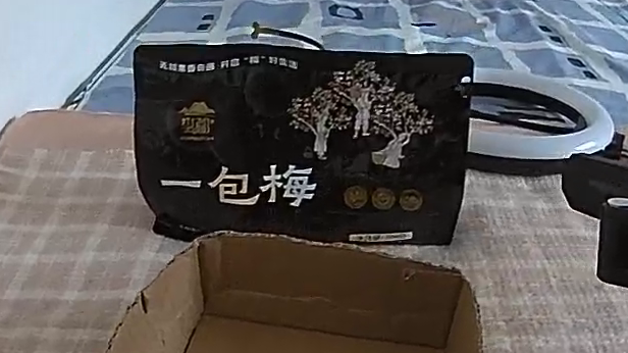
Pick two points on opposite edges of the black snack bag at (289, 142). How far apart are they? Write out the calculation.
Real span ~ 23.3 cm
Opposite edges: (136, 139), (466, 147)
Span in the image = sqrt((466 - 136)**2 + (147 - 139)**2) = 330 px
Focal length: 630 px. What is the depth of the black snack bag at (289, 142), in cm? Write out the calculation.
Depth = focal length * real span / span in the image = 630 * 23.3 / 330 = 44.5 cm
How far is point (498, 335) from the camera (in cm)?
39.9
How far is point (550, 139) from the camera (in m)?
0.571
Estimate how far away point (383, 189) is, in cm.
44.6
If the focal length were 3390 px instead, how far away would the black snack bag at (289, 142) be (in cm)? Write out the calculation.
Depth = focal length * real span / span in the image = 3390 * 23.3 / 330 = 239.4 cm
